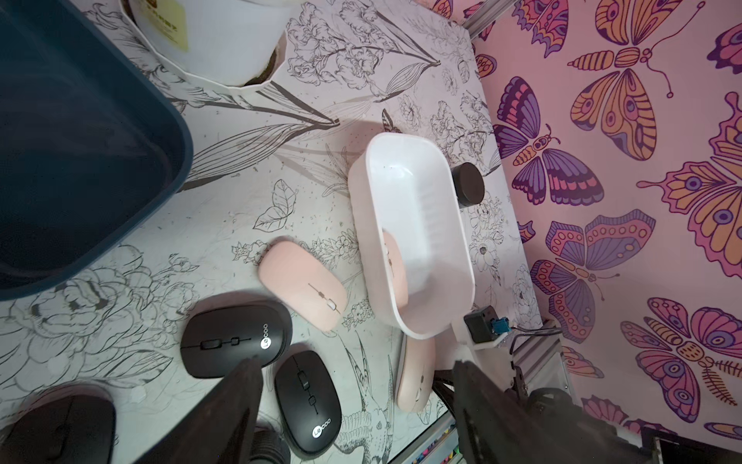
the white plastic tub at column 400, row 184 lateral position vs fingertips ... right: 6.7 centimeters
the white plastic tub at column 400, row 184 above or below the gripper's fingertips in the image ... above
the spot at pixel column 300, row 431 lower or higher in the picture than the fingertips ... lower
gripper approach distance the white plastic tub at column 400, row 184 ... 34.5 centimeters
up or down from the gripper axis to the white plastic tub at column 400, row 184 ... down
